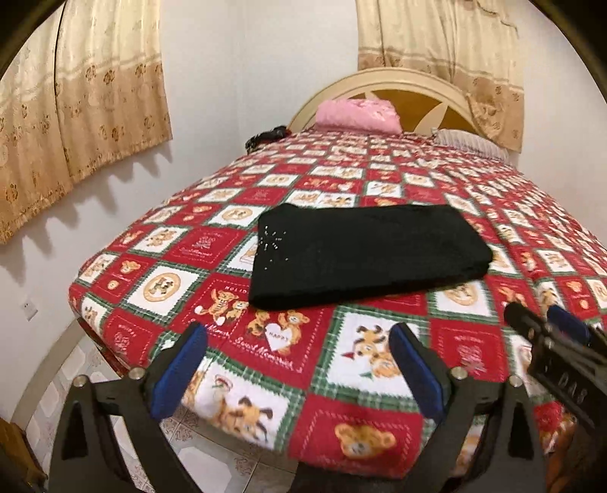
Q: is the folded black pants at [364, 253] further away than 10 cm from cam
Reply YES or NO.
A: YES
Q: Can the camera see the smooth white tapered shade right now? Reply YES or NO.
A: NO
